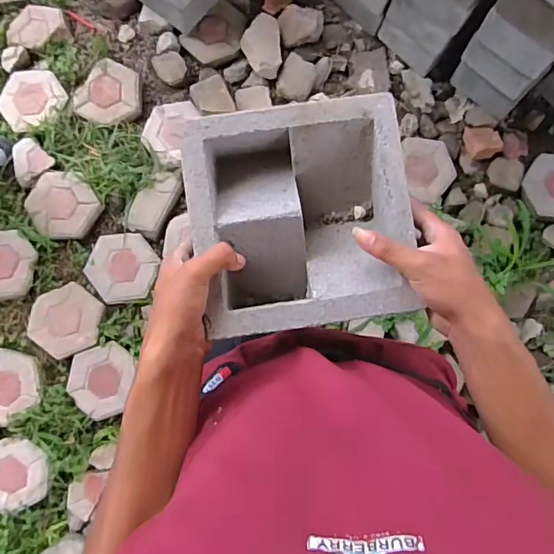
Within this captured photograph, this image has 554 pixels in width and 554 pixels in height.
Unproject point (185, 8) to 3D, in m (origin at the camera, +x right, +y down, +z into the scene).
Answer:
(-0.266, -0.778, 1.416)

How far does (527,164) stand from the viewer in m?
1.52

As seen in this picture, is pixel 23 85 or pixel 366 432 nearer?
pixel 366 432

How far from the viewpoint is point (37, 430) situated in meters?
1.37

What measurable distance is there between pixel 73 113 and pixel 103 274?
508 mm

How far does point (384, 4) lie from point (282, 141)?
1238 mm

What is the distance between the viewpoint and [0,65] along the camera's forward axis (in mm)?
1556

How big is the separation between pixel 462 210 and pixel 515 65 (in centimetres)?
42.0

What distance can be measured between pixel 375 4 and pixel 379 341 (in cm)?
132.4

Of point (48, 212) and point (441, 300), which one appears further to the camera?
point (48, 212)

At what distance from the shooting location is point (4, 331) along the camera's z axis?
4.703 feet

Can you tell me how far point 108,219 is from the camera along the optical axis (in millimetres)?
1505

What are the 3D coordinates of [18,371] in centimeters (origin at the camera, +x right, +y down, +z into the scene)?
(-73.9, 27.1, 139.1)

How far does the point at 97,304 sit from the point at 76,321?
0.245 feet

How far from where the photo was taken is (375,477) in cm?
24.8

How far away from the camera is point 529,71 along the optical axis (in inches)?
50.37

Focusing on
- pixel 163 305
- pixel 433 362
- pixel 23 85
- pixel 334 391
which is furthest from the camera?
pixel 23 85

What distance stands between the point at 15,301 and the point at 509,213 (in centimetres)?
148.6

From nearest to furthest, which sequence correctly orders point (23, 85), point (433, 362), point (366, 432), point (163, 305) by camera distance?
point (366, 432)
point (163, 305)
point (433, 362)
point (23, 85)

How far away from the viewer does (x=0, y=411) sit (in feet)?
4.54

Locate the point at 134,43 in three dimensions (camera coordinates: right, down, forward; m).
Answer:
(-0.464, -0.759, 1.592)

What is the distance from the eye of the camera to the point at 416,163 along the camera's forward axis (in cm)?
150.4
